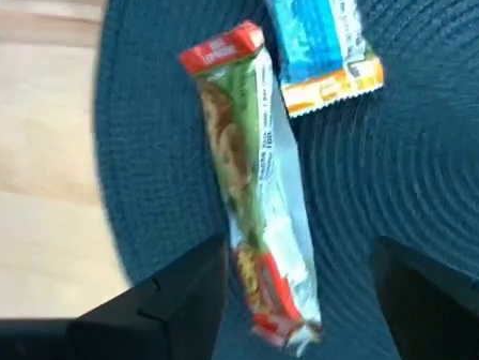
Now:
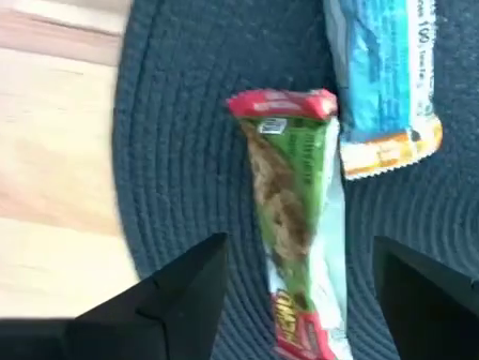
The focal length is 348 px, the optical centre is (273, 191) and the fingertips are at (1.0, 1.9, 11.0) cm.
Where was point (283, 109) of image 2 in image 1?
[226, 57]
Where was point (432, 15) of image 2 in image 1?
out of view
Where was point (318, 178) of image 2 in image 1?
[251, 103]
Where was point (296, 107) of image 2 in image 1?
[233, 50]
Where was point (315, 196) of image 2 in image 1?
[251, 121]
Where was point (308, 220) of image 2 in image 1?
[250, 146]
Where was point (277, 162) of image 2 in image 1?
[221, 101]
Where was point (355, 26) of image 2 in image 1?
out of view
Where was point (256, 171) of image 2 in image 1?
[208, 119]
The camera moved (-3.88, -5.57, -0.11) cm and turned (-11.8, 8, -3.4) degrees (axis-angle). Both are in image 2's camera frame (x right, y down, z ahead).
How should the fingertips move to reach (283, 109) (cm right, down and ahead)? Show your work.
Match in image 1: (226, 57)
Lens distortion: small
Without the rotation = (226, 57) rotated by (11.8, -8, 3.4) degrees = (178, -44)
Disparity in y = -44 − 109 = -153 px
Pixels from centre = -44 − 191 = -235 px
Depth = (focal length × move down − pixels from centre × move ahead) ÷ disparity = (348 × (-5.57) − (-235) × (-0.11)) ÷ (-153) = (-1938.36 − 25.85) ÷ (-153) = -1964.21 ÷ (-153) = 12.8 cm
Right of the camera = (x − centre x) × depth ÷ focal length = (283 − 273) × 12.8 ÷ 348 = 0.4 cm
Down from the camera = (y − centre y) × depth ÷ focal length = (109 − 191) × 12.8 ÷ 348 = -3.0 cm
From the fingertips = (right, down, depth) − fingertips = (0.4, -3.0, 12.8) − (1.0, 1.9, 11.0) = (-0.6, -4.9, 1.8) cm
Would the fingertips close on that exact spot? no
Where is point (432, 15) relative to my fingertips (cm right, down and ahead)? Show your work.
Match in image 1: out of view, so can't triangulate
Estimated depth ≈ 11.5 cm
Right of the camera = (x − centre x) × depth ÷ focal length = (432 − 273) × 11.5 ÷ 348 = 5.3 cm
Down from the camera = (y − centre y) × depth ÷ focal length = (15 − 191) × 11.5 ÷ 348 = -5.8 cm
From the fingertips = (right, down, depth) − fingertips = (5.3, -5.8, 11.5) − (1.0, 1.9, 11.0) = (4.3, -7.7, 0.5) cm
Would the fingertips close on that exact spot? no
